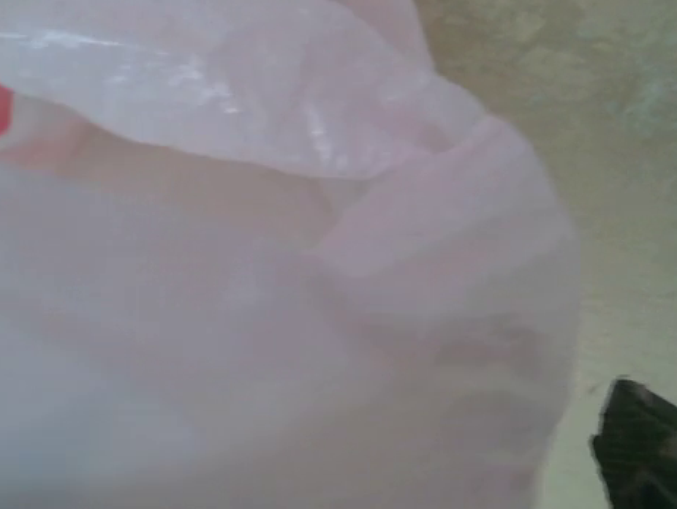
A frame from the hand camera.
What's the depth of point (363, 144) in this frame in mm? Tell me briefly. Estimated at 304 mm.
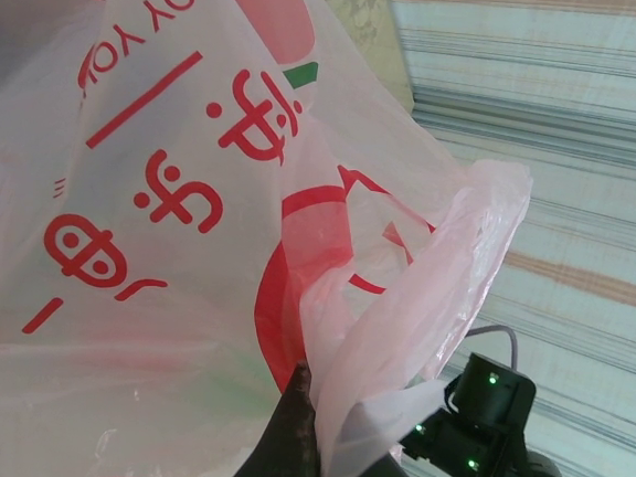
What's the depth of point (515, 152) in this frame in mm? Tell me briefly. Estimated at 816 mm.
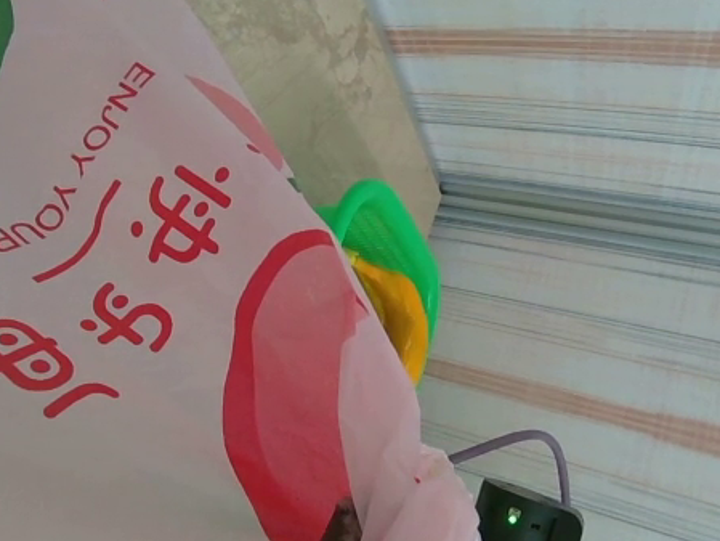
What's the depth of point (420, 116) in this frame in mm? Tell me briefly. Estimated at 802 mm.
